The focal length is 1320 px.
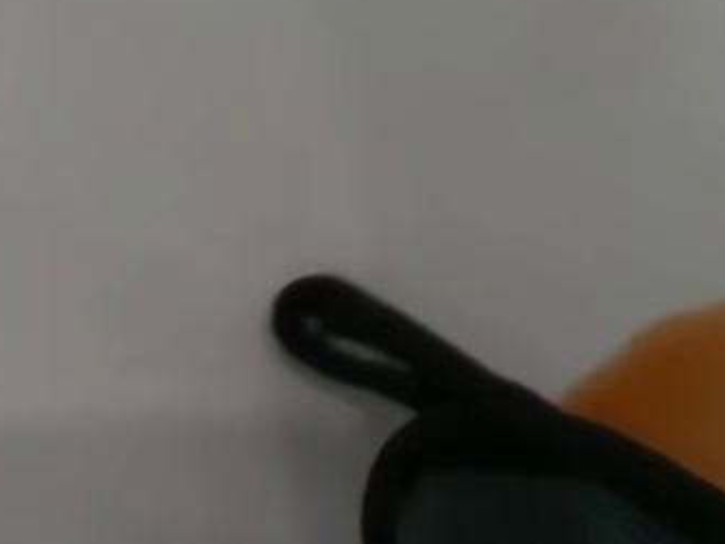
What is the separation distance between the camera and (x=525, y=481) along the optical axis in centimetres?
21.9

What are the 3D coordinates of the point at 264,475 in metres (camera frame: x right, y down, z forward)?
(-0.017, 0.035, 0.226)

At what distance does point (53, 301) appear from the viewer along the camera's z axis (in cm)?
23.5

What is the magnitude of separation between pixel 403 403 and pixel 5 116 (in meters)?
0.091

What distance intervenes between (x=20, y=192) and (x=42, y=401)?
3.9 centimetres

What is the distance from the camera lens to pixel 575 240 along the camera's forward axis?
0.241 m

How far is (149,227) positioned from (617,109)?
9.0cm

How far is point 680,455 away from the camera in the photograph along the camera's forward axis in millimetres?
229

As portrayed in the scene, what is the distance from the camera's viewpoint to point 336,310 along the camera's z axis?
234 mm

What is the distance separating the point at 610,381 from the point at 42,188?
108 mm

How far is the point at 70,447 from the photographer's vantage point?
0.227 metres

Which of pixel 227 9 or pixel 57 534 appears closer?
pixel 57 534

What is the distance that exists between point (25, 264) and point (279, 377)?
5.0 cm

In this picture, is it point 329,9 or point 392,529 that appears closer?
point 392,529

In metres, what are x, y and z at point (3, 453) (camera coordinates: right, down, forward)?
(-0.061, 0.031, 0.226)

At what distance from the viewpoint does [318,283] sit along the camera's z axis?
236 millimetres

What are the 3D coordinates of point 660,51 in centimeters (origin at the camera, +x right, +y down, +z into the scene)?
(5.7, -4.2, 25.4)

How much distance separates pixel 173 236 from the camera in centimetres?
23.9

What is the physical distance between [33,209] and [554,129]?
0.097 m

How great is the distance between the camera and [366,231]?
9.46 inches

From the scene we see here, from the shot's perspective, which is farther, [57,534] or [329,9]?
[329,9]
